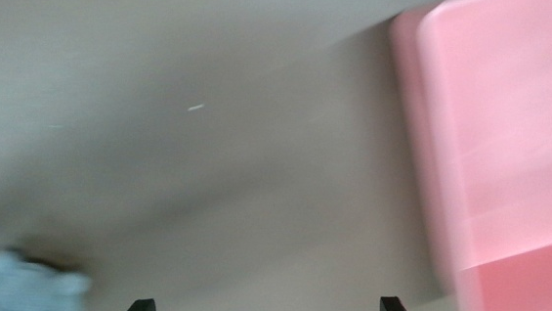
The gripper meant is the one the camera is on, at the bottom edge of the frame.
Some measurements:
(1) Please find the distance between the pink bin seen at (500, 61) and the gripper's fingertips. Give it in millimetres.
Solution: ~314 millimetres
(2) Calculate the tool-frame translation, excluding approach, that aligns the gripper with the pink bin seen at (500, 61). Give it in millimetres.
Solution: right: 205 millimetres / up: 133 millimetres
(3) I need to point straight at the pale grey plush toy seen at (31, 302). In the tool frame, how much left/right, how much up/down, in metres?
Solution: left: 0.282 metres / down: 0.125 metres
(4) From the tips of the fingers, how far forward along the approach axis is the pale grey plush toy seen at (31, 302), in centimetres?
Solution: ~24.8 centimetres
